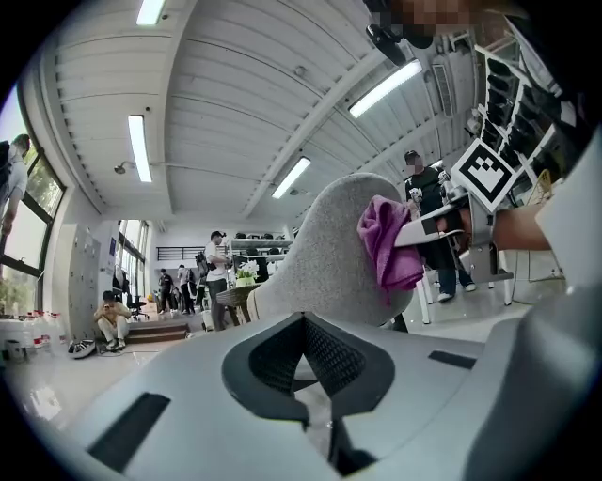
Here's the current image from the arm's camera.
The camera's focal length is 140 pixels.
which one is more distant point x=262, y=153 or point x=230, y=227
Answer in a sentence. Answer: Checking point x=262, y=153 against point x=230, y=227, the farther from the camera turns out to be point x=230, y=227.
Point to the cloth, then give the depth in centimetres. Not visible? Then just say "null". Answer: x=389, y=243, 16 centimetres
